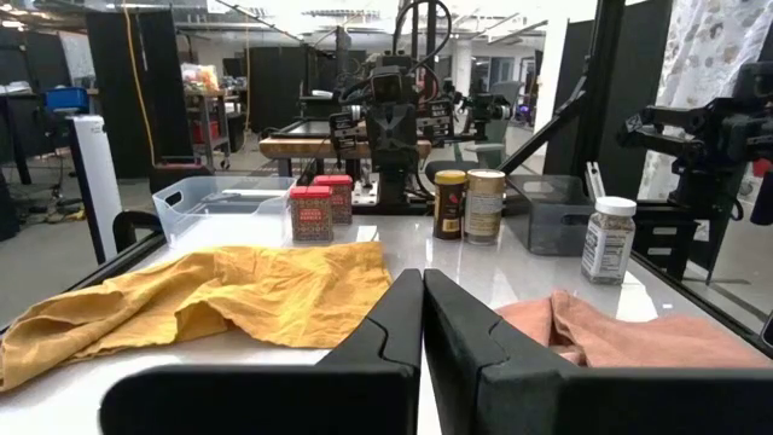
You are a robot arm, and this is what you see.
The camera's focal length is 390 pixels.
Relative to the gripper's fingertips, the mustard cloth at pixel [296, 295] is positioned 11.9 cm to the left, 18.1 cm down and 30.2 cm forward.
